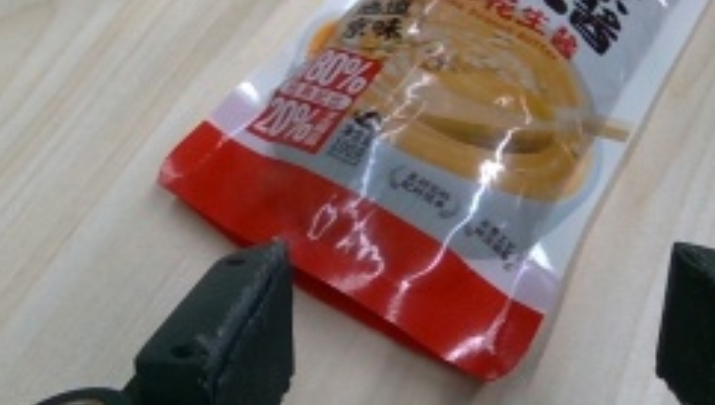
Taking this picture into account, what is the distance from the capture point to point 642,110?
17.0 cm

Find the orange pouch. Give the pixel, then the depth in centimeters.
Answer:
(462, 116), 14.9 centimeters

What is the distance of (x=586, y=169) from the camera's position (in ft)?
0.512

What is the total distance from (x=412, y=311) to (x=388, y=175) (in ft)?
0.100

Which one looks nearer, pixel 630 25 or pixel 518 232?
pixel 518 232

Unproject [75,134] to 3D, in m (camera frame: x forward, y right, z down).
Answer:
(0.169, -0.070, -0.017)

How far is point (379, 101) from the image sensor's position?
15.2 centimetres

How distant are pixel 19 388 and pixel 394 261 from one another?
8.3 centimetres

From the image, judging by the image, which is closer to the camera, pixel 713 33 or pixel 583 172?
pixel 583 172

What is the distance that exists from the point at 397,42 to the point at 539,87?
0.120ft

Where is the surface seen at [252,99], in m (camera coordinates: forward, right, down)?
(0.166, -0.025, -0.025)

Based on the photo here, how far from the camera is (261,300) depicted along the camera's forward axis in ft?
0.284

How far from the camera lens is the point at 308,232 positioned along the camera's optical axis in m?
0.139

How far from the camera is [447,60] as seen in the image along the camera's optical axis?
0.157 m

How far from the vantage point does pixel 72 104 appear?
0.173m

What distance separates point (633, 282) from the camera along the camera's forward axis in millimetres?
150
